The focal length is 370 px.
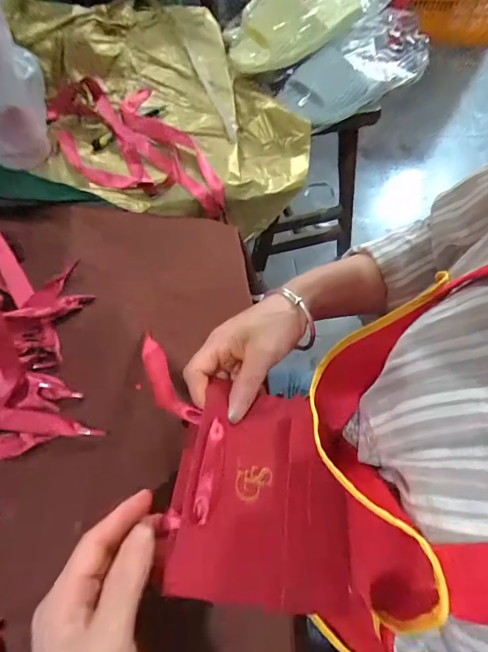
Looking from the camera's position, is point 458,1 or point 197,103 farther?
point 458,1

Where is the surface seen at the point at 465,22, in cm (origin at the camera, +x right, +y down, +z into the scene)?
(103.2, -141.2, 171.3)

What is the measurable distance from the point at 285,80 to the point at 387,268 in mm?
502

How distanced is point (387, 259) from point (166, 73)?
48.8 cm

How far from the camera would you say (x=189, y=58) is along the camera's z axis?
0.602 meters

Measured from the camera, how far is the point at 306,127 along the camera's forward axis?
2.004 ft

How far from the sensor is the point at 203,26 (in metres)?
0.645

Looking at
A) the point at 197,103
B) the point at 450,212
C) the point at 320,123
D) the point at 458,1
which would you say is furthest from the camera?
the point at 458,1

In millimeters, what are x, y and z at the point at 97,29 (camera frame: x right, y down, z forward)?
(-214, -434, 540)

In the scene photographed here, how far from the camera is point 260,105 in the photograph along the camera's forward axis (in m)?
0.622

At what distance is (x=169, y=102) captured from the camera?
0.544m

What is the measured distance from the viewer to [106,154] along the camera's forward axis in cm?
48.7

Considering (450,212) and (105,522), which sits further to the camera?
(450,212)

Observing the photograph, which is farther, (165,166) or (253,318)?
(165,166)

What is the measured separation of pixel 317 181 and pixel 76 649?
1263 millimetres

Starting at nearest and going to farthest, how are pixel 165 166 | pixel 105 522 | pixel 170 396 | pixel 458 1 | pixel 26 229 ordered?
1. pixel 105 522
2. pixel 170 396
3. pixel 26 229
4. pixel 165 166
5. pixel 458 1

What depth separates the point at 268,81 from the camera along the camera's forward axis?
649 mm

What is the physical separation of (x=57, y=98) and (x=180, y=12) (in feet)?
0.973

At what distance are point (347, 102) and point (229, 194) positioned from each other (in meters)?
0.318

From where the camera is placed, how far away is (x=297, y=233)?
3.122 ft

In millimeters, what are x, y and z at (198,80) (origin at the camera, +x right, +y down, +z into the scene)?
(-73, -389, 585)

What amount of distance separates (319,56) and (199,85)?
23.2cm

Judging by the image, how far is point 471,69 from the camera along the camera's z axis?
193.0 centimetres
